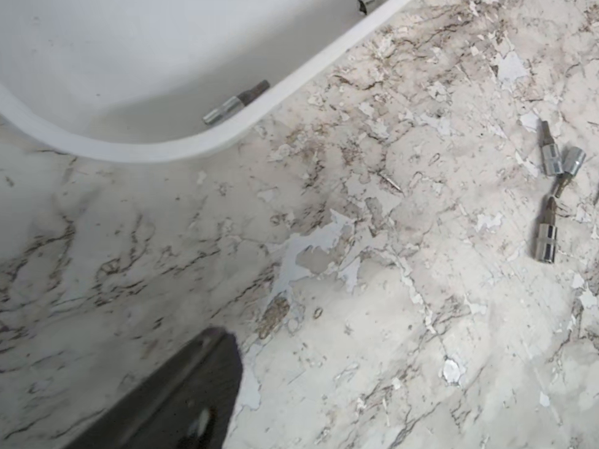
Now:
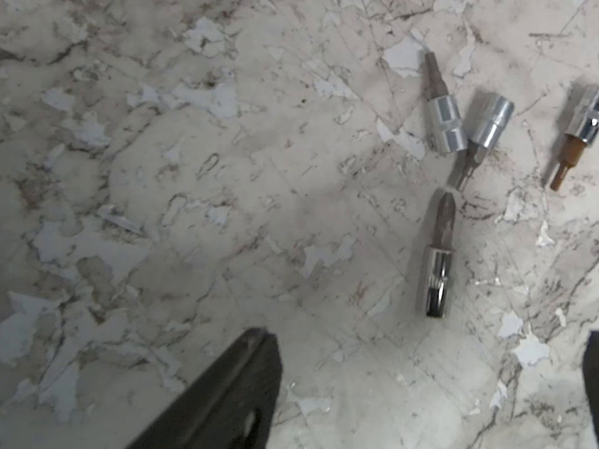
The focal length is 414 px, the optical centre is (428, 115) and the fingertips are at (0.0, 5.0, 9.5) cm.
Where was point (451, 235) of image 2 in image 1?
[554, 219]
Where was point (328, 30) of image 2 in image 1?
[495, 100]
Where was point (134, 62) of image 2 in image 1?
[403, 97]
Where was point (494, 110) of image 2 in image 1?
[576, 155]
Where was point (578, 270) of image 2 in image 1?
out of view
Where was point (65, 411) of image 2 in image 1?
[350, 285]
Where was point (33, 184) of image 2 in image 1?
[349, 151]
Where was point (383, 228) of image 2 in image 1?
[516, 212]
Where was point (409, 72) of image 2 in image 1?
[531, 130]
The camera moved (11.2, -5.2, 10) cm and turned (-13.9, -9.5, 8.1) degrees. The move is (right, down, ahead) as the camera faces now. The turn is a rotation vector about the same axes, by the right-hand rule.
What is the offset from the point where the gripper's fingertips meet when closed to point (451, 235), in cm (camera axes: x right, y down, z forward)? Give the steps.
Match in image 1: (554, 219)
Lens distortion: small
Without the rotation = (554, 219) rotated by (13.9, 9.5, -8.1) degrees = (636, 96)
Shift in x = 636 - 451 = 185 px
Pixels from centre = 636 - 428 = 208 px
Depth = (focal length * move right - pixels from centre * move ahead) / shift = (414 * 11.2 - 208 * 10) / 185 = (4636.8 - 2080) / 185 = 2556.8 / 185 = 13.8 cm
Right of the camera: about 0.7 cm
Down from the camera: about 3.8 cm
From the fingertips = (right, down, depth) - fingertips = (0.7, 3.8, 13.8) - (0.0, 5.0, 9.5) = (0.7, -1.2, 4.3) cm
If I closed now, would that point be between the fingertips? no
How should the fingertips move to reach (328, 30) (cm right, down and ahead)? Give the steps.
Match in image 1: (495, 100)
Lens distortion: small
Without the rotation = (495, 100) rotated by (13.9, 9.5, -8.1) degrees = (562, -22)
Shift in x = 562 - 328 = 234 px
Pixels from centre = 562 - 428 = 134 px
Depth = (focal length * move right - pixels from centre * move ahead) / shift = (414 * 11.2 - 134 * 10) / 234 = (4636.8 - 1340) / 234 = 3296.8 / 234 = 14.1 cm
Right of the camera: about -3.4 cm
Down from the camera: about -2.7 cm
From the fingertips = (right, down, depth) - fingertips = (-3.4, -2.7, 14.1) - (0.0, 5.0, 9.5) = (-3.4, -7.7, 4.6) cm
If I closed now, would that point be between the fingertips? no
